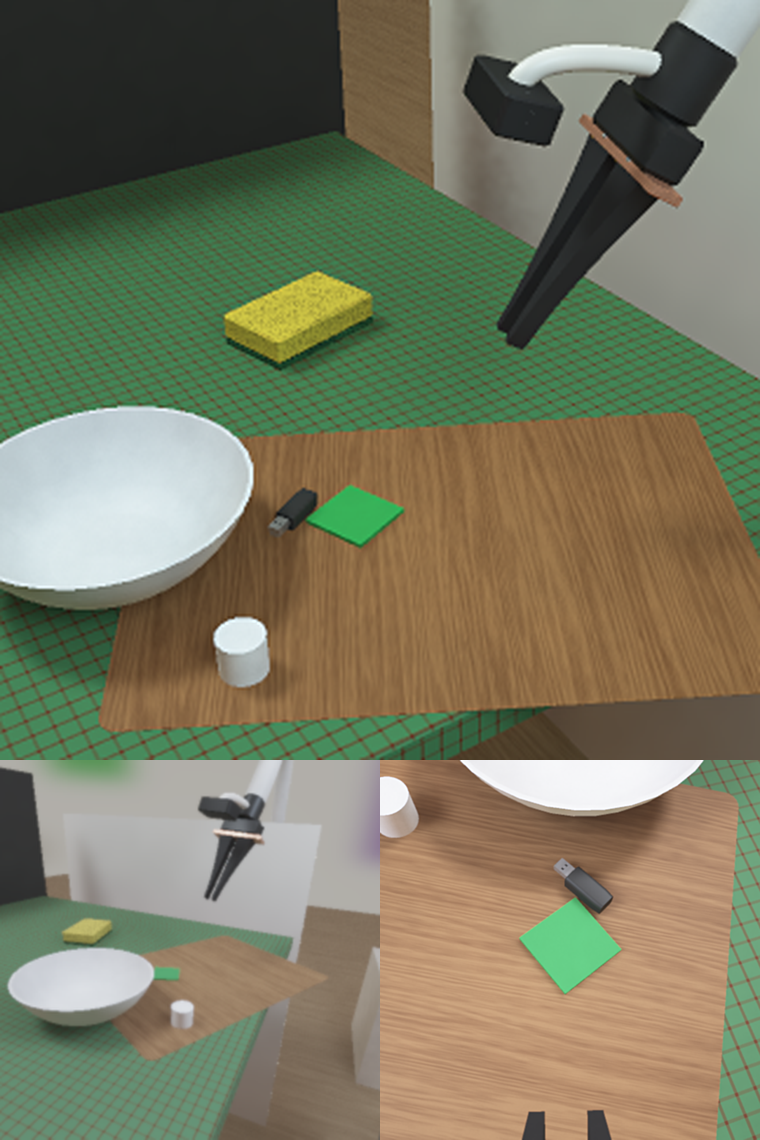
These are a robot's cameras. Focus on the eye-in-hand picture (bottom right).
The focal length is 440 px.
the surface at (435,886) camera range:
0.28 m
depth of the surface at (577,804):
0.30 m
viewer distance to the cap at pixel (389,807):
0.27 m
